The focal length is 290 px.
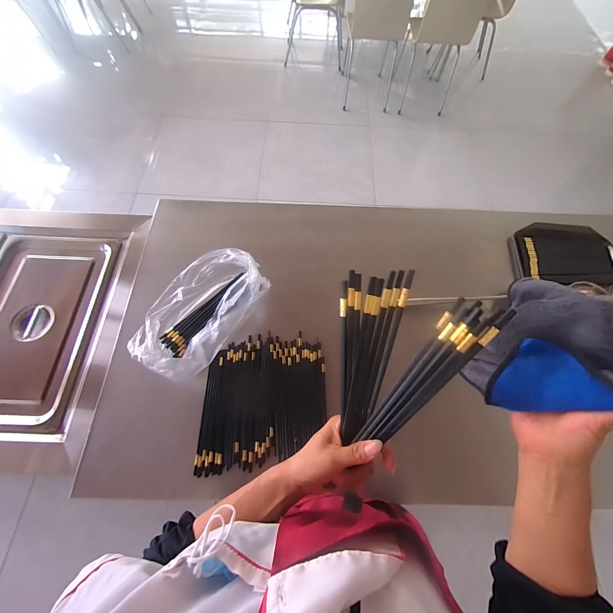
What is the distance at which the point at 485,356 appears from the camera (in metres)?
0.379

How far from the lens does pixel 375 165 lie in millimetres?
2023

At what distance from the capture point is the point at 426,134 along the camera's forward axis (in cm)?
222.2

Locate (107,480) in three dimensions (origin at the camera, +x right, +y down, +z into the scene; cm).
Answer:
(-41.6, 36.5, 61.6)

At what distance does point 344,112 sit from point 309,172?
0.824m

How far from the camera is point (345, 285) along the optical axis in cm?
31.9

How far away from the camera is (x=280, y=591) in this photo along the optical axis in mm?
220

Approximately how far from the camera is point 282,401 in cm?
67.8

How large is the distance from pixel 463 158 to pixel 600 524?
228.8 centimetres

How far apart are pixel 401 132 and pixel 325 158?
770mm

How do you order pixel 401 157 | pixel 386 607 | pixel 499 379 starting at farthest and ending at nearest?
pixel 401 157
pixel 499 379
pixel 386 607

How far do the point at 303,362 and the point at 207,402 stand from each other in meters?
0.240

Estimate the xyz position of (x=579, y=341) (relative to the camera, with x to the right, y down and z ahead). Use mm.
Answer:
(266, 34, 286)

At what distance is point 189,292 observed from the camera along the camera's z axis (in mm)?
742

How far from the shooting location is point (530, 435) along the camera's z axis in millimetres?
316

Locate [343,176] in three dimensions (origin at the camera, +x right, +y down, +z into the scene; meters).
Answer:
(0.249, -0.873, 1.981)

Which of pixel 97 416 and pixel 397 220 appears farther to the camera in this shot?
pixel 397 220

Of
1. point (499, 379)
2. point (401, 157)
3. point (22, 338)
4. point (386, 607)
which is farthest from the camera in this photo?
point (401, 157)

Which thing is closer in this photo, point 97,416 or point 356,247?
point 97,416

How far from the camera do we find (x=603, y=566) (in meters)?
1.470

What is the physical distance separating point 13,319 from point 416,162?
7.937ft

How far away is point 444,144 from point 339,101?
3.074ft

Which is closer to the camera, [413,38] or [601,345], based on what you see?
[601,345]
